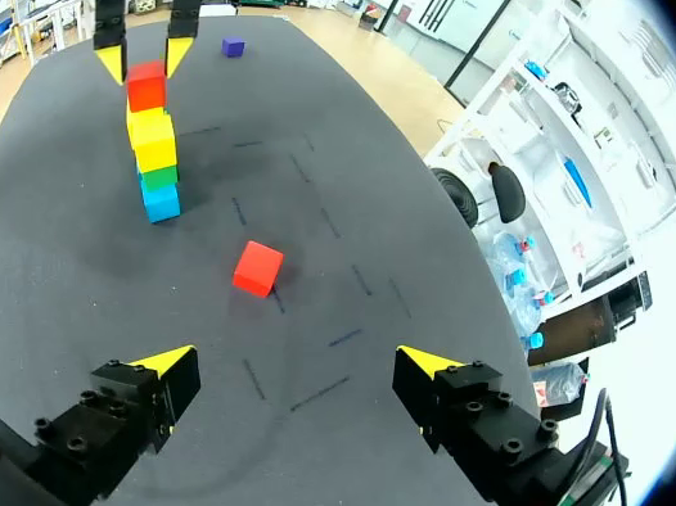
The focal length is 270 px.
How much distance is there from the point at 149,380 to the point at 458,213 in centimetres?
40.4

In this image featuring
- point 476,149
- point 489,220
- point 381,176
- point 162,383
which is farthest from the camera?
point 476,149

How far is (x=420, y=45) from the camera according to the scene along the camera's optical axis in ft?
8.233

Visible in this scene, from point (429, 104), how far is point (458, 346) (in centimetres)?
252.7

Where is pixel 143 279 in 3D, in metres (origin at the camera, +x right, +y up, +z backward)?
(-0.159, -0.022, -0.181)

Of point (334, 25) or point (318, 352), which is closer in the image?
point (318, 352)

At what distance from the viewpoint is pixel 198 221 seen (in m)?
0.222

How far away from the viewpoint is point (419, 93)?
222.4 centimetres

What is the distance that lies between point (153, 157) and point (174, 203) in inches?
2.21

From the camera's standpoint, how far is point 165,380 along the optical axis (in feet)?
0.215

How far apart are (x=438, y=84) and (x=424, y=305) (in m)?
3.305

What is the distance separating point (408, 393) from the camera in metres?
0.095

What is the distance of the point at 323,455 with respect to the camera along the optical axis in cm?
17.9

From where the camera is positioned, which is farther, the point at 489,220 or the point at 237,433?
the point at 489,220

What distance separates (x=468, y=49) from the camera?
82.88 inches

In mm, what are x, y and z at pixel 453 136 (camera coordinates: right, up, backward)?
(667, 653, -1347)

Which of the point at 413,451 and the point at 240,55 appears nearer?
the point at 413,451

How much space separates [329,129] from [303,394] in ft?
1.052

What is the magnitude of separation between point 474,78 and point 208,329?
336.0 centimetres

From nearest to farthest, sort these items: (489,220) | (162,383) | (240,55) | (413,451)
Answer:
1. (162,383)
2. (413,451)
3. (240,55)
4. (489,220)

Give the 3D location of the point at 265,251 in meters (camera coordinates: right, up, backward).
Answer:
(-0.056, 0.002, -0.205)

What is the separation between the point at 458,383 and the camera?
0.225 ft

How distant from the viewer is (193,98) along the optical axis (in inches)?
11.24
